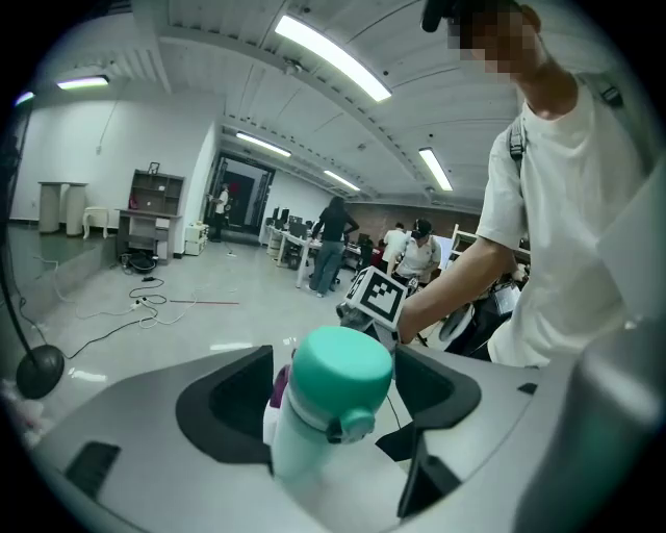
Of point (261, 143) and point (372, 281), which is a longer way from the camera?
=> point (261, 143)
What depth would a depth sensor at the camera report for point (228, 259)?
=> approximately 267 centimeters
Guess how far point (307, 240) is from the lens.
=> approximately 243 centimeters
Depth of point (314, 138) from the viewer?
=> approximately 280 centimeters
